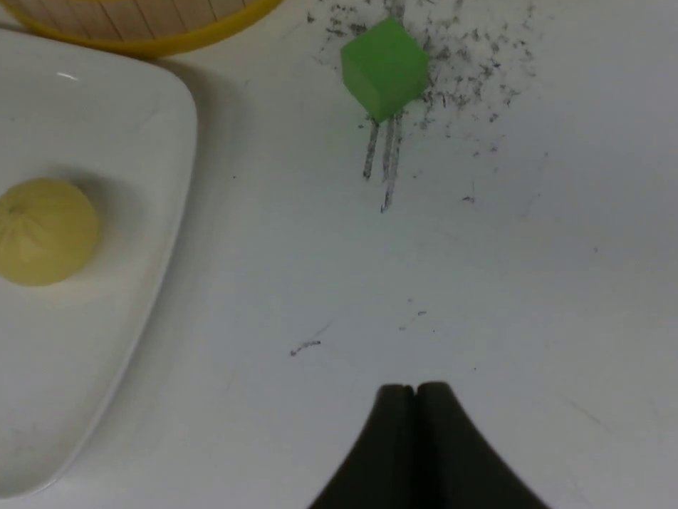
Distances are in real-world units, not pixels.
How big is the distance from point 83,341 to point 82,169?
0.095 m

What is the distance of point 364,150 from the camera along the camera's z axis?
36.5 cm

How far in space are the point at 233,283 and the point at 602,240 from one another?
19.9 cm

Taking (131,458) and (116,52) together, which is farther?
(116,52)

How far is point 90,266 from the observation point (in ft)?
1.141

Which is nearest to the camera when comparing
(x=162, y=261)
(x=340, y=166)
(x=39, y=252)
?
(x=39, y=252)

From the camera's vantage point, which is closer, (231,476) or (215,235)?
(231,476)

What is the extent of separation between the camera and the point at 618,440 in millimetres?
309

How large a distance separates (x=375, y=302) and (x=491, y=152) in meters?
0.109

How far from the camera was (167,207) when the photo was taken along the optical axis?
351mm

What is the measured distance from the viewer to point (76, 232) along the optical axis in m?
0.318

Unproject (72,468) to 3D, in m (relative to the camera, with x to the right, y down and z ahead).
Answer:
(-0.127, 0.102, 0.318)

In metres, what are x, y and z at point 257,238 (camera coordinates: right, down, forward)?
(-0.044, -0.009, 0.352)

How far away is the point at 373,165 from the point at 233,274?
9.7 cm

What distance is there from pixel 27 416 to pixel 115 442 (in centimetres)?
4.5

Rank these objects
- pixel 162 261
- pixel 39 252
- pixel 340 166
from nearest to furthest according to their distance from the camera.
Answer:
pixel 39 252 < pixel 162 261 < pixel 340 166

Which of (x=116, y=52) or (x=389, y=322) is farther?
(x=116, y=52)

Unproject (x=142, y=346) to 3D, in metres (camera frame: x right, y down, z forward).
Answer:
(-0.099, 0.046, 0.335)

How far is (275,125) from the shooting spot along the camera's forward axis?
373mm

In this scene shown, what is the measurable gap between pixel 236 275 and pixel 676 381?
233 millimetres

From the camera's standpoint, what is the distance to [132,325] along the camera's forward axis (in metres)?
0.334

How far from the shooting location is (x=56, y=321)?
33.9 cm

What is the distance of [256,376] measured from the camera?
0.329 metres
